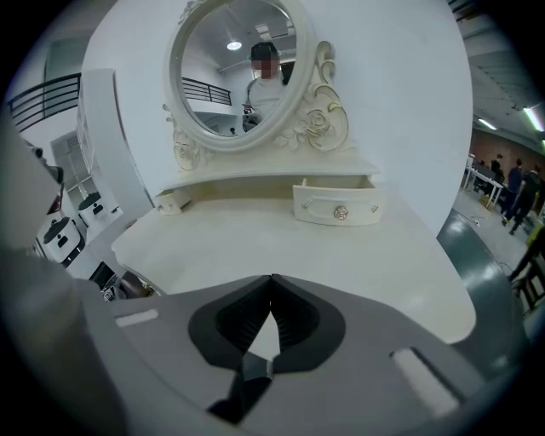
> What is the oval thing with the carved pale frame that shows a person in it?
It is a mirror.
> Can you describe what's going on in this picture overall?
A gripper with dark jaws points at a pale piece of furniture with a decorated oval frame above its top and small drawers, one of which is pulled out a little. Behind it is a white wall, and to the right there is a larger room with people and ceiling lights.
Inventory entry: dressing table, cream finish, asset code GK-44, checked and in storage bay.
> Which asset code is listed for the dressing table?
The asset code listed is GK-44.
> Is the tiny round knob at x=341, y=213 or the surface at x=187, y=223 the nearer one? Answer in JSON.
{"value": "tiny round knob at x=341, y=213"}
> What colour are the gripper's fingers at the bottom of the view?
Black
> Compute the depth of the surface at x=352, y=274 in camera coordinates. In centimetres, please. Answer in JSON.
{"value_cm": 15.9}
